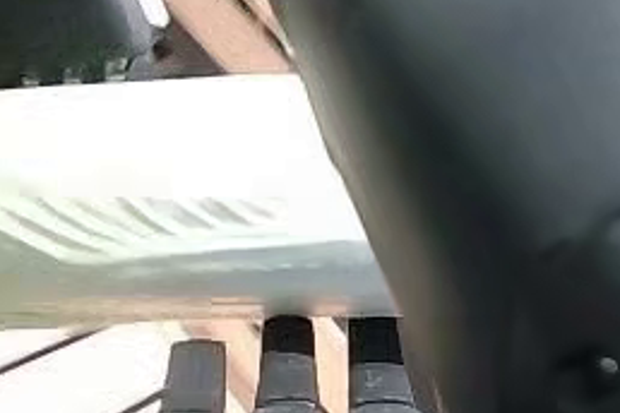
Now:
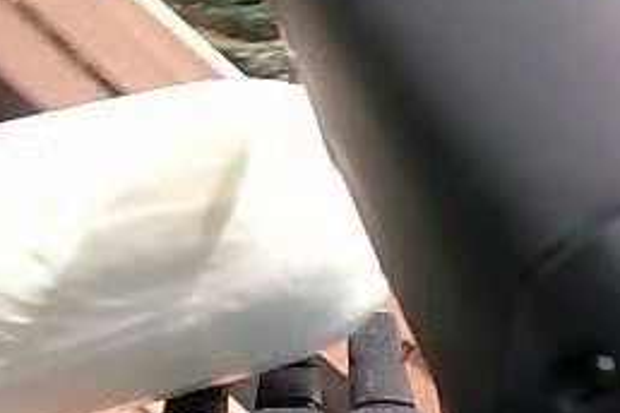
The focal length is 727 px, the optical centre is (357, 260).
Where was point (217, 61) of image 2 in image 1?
hidden
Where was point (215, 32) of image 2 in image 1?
hidden
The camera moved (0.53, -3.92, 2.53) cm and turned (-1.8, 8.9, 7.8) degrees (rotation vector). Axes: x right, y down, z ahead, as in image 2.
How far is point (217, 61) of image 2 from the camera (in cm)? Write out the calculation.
Match in image 1: hidden, so can't triangulate
Depth by eye ~ 45.1 cm
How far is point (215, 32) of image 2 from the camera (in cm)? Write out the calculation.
Match in image 1: hidden, so can't triangulate
Depth by eye ~ 45.9 cm
